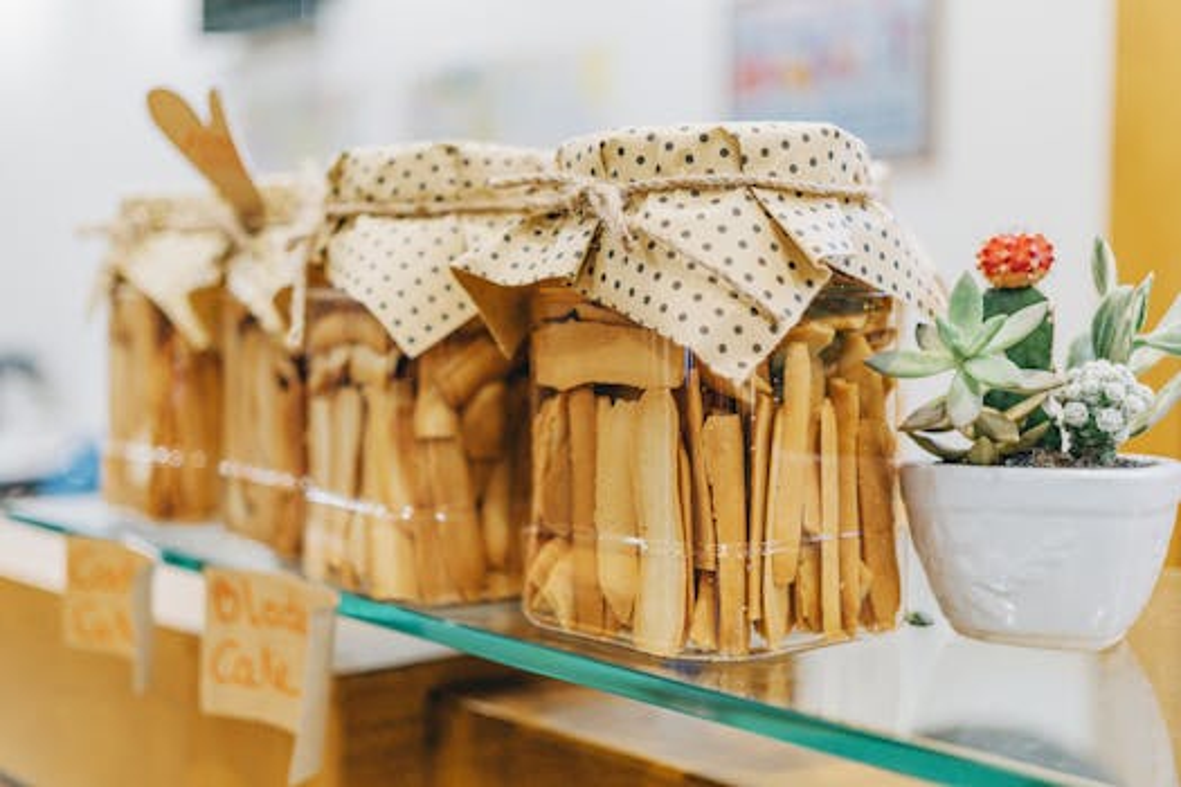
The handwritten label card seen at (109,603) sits 112.2 centimeters from the camera.
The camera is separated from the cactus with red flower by 80.4 centimeters.
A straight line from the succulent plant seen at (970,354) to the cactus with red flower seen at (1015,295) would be 4.2 centimeters long.
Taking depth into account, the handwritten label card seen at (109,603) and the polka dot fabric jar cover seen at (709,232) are 48.7 centimeters apart.
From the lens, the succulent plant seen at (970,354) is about 77.5 centimeters away.
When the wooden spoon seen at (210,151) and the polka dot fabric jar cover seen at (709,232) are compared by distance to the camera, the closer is the polka dot fabric jar cover.
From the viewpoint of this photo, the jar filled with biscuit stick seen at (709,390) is 78.3 centimeters away.
